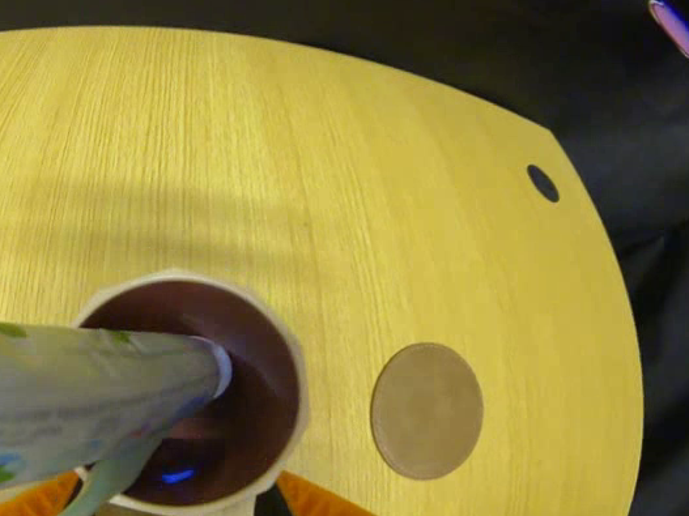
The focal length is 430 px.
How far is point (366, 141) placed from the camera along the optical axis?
1.230 feet

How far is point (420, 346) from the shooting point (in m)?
0.29

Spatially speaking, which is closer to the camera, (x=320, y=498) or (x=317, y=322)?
(x=320, y=498)

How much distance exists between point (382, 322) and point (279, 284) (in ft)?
0.26

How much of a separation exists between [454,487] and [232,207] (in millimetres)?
279

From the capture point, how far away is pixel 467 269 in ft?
1.18

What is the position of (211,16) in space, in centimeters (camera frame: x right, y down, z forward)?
(-9.6, -26.8, 32.9)

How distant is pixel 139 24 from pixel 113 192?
0.758ft

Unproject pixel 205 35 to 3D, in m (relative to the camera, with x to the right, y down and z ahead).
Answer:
(-0.111, -0.260, 0.354)

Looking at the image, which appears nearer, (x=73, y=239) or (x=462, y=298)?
(x=73, y=239)

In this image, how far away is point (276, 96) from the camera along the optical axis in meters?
0.35

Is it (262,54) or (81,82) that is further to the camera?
(262,54)

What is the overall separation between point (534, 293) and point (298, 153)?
0.27 m

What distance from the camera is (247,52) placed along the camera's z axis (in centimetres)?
36.7

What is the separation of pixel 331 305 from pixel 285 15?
1.031 feet

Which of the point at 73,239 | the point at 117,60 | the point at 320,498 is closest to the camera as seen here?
the point at 320,498

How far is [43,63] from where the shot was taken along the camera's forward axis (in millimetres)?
254

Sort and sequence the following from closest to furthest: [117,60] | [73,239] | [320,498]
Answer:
[320,498]
[73,239]
[117,60]

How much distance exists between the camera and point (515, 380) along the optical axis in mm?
336

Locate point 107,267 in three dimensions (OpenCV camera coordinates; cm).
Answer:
(-13.3, 0.4, 21.0)

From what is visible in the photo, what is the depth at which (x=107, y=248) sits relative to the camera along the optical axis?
0.21 meters

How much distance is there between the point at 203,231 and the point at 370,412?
0.17 m

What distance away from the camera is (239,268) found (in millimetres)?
252
